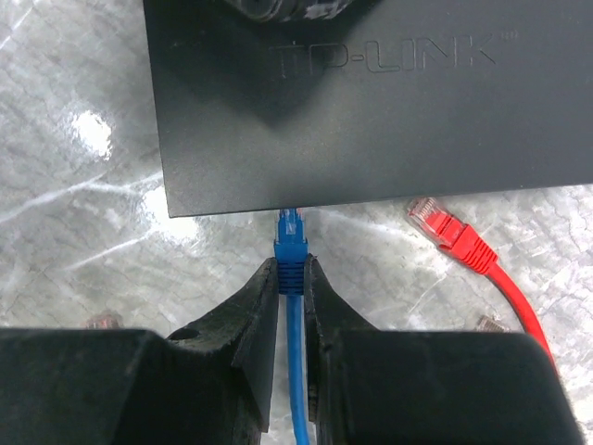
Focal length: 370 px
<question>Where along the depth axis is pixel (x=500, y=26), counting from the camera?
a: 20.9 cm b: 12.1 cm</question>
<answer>b</answer>
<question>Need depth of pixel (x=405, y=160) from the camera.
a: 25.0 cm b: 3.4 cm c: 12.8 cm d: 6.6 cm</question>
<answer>c</answer>
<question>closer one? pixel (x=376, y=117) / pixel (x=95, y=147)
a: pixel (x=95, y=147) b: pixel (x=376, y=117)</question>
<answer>b</answer>
